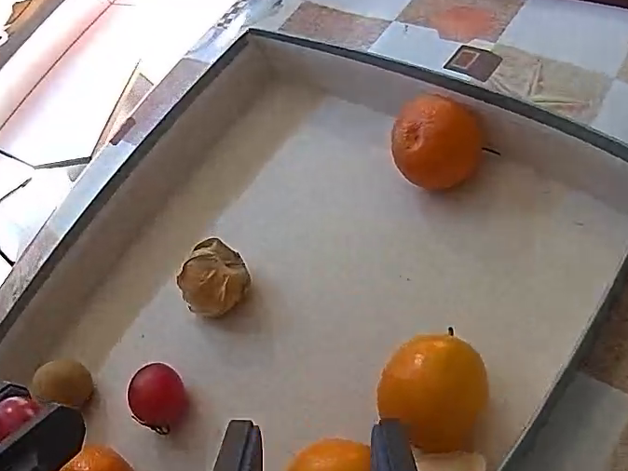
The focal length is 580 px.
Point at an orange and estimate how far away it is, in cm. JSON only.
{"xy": [437, 133], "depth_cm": 20.2}
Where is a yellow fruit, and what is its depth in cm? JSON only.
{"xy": [334, 469], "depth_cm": 16.0}
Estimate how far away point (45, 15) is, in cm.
149.3
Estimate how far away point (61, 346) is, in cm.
26.1
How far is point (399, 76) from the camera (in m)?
0.23
